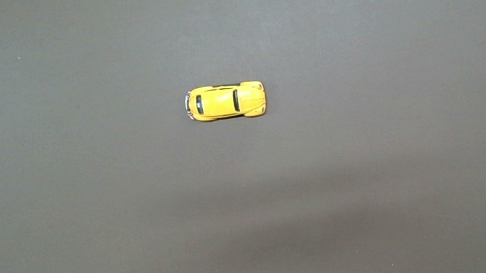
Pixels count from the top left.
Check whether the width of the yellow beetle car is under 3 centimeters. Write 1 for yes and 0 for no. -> 0
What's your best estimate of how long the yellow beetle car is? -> 11.3 centimeters
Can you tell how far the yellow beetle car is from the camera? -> 52.2 centimeters
